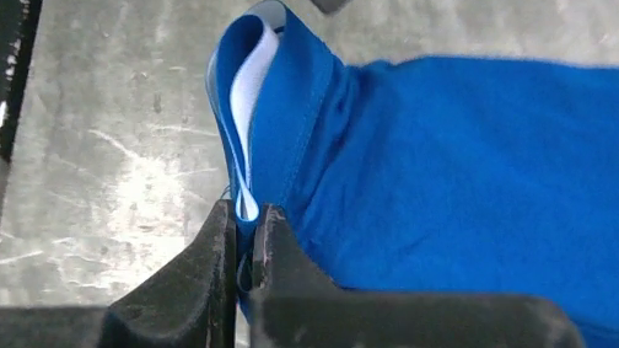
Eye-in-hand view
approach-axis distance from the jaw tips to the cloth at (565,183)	0.7 inches
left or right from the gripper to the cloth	right
